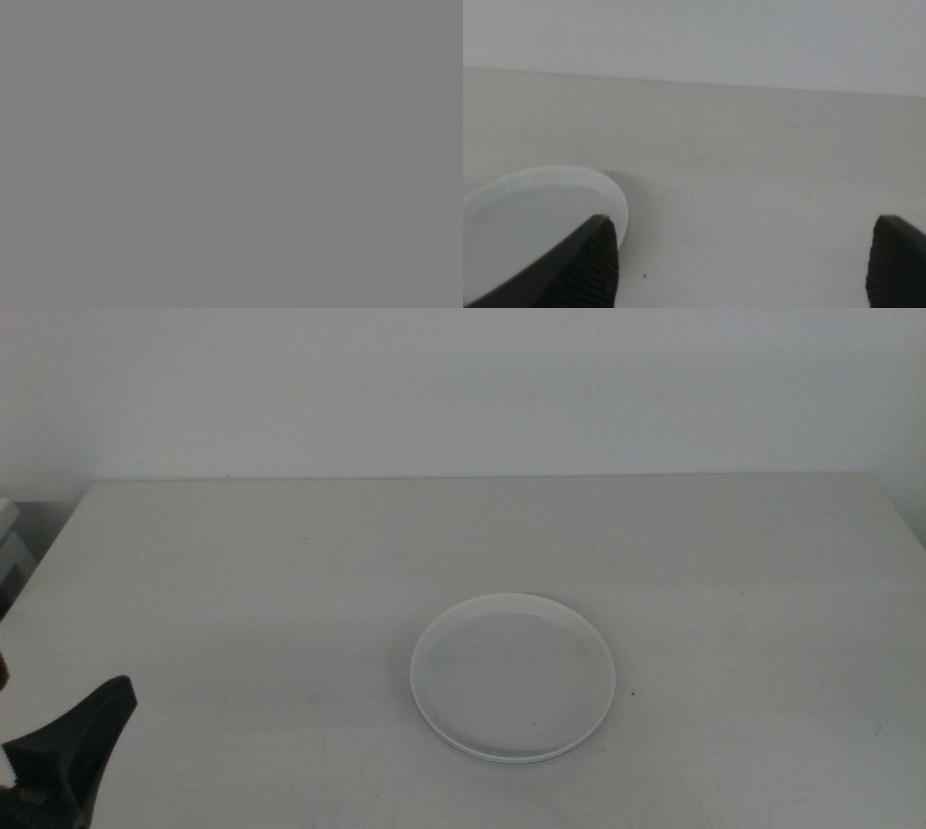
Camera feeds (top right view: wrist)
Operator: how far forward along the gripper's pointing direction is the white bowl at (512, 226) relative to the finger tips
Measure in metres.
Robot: 0.304
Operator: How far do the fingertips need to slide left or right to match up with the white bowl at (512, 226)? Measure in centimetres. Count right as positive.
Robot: -21.4
